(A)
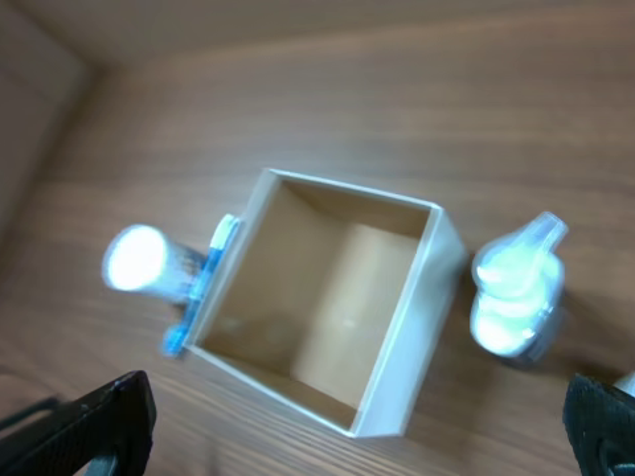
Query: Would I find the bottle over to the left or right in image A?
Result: right
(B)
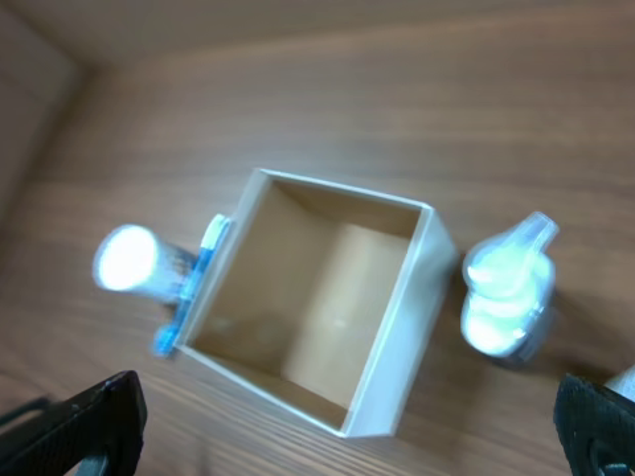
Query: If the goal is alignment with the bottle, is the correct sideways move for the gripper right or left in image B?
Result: right
